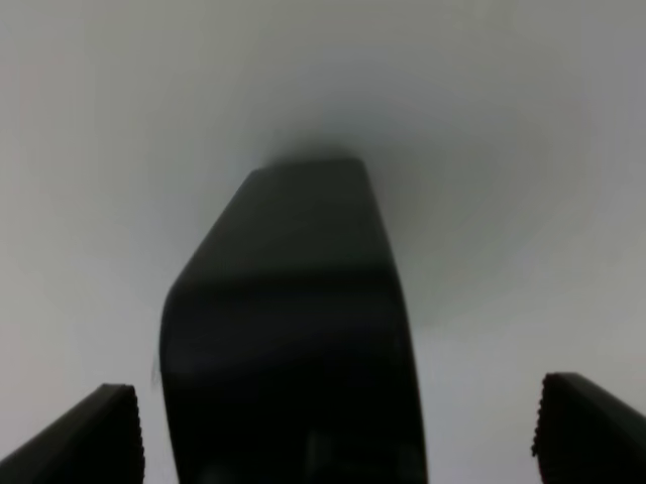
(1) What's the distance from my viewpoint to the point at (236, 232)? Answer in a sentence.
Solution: From the lens, the point at (236, 232) is about 0.112 meters away.
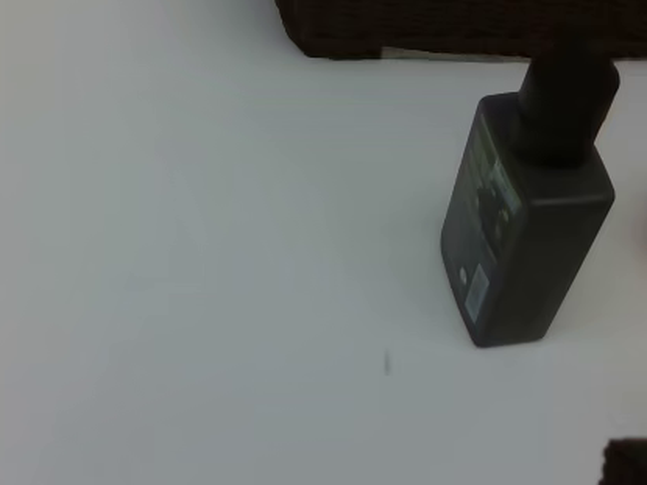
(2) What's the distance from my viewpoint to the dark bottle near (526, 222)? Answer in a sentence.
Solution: From the lens, the dark bottle near (526, 222) is about 0.367 meters away.
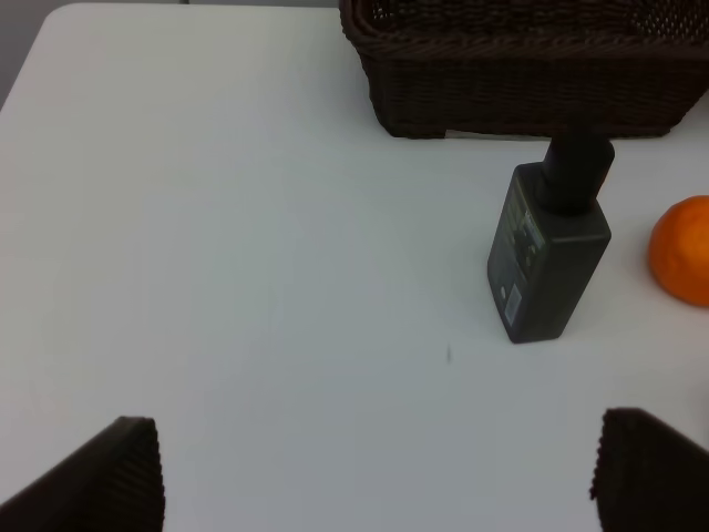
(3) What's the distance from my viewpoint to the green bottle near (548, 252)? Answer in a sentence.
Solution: From the lens, the green bottle near (548, 252) is about 0.359 meters away.
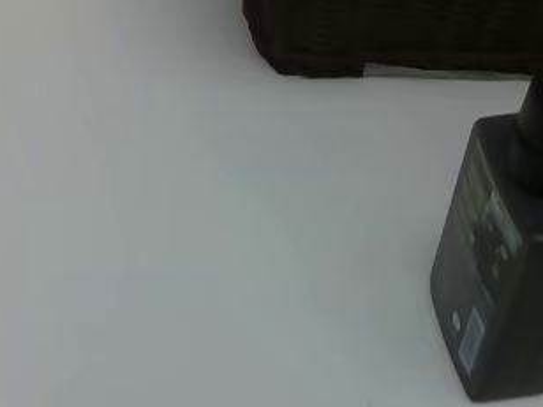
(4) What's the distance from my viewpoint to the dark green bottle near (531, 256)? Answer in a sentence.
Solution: From the lens, the dark green bottle near (531, 256) is about 0.363 meters away.
